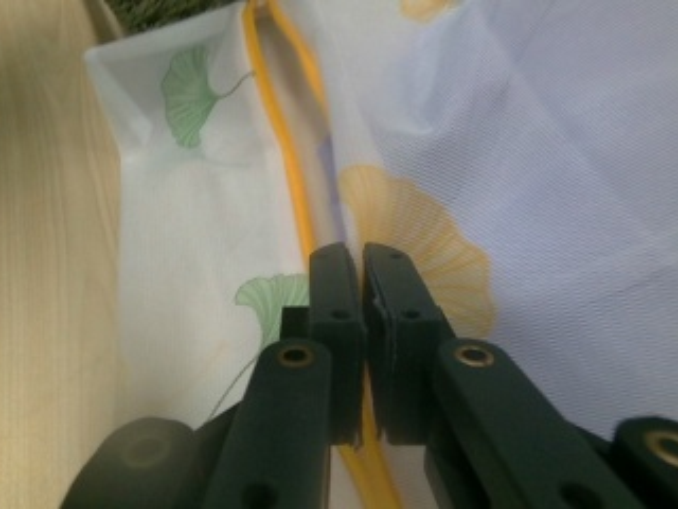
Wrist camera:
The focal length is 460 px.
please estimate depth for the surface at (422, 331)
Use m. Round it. 0.08 m
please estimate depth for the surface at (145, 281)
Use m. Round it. 0.19 m
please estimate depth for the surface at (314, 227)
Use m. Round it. 0.18 m
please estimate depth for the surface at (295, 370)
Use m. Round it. 0.07 m
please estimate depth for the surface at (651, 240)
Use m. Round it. 0.15 m
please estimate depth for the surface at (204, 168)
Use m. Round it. 0.21 m
